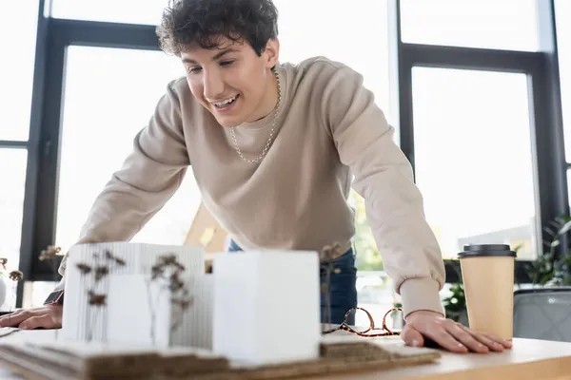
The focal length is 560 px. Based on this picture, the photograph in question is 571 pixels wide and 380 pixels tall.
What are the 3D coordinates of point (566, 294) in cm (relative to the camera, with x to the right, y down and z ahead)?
(77, 29, 152)

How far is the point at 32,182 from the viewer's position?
2.55 metres

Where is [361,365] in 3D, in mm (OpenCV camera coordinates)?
(75, 174, 552)

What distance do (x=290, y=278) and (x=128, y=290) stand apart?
0.20m

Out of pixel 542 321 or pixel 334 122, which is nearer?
pixel 334 122

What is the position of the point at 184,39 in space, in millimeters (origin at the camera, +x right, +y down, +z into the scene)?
(-199, -296, 1097)

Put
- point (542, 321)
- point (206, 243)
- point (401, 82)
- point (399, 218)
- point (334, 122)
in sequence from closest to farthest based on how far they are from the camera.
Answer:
point (399, 218) < point (334, 122) < point (542, 321) < point (206, 243) < point (401, 82)

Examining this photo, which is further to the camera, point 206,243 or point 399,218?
point 206,243

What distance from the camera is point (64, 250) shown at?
2574mm

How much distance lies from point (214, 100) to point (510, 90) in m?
2.52

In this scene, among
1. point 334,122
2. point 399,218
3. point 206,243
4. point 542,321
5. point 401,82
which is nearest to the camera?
point 399,218

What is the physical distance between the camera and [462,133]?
3107mm

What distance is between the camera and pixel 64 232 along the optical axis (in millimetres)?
2588

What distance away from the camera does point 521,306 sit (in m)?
1.59

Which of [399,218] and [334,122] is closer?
[399,218]

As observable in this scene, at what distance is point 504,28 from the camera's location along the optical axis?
324 centimetres

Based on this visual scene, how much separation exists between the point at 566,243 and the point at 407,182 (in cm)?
224

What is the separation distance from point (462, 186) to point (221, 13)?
7.33ft

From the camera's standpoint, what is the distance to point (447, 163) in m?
3.05

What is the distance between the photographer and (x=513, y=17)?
3271 millimetres

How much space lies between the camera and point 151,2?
9.41ft

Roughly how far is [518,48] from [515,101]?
30cm

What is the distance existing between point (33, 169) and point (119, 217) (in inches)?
56.5
